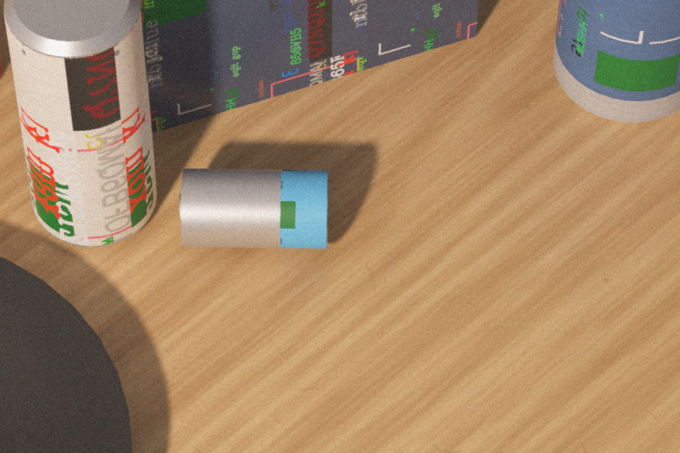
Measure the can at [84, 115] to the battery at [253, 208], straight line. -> 4 inches
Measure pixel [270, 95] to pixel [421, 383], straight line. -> 6 inches
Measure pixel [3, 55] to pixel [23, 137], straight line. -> 4 inches
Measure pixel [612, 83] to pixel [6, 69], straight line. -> 11 inches
